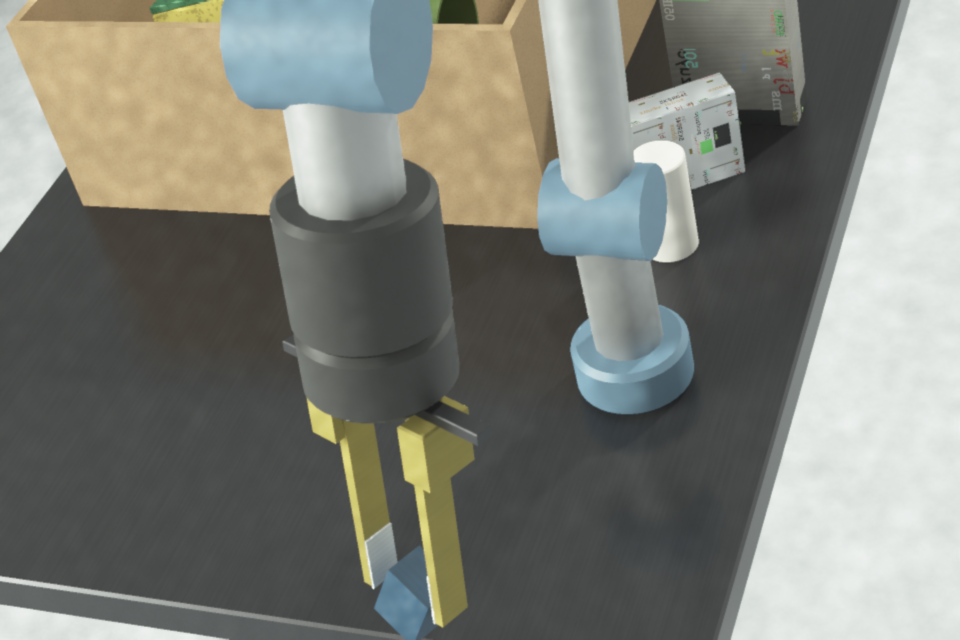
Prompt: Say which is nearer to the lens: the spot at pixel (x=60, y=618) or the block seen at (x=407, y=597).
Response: block seen at (x=407, y=597)

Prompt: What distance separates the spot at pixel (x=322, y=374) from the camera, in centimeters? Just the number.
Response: 75

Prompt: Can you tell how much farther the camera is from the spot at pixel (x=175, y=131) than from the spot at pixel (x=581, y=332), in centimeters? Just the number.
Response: 20

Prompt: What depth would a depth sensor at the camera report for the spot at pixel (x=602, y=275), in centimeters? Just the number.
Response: 108

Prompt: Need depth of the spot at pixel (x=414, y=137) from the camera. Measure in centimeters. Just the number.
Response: 128

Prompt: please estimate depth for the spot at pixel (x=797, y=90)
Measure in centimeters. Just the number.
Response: 132

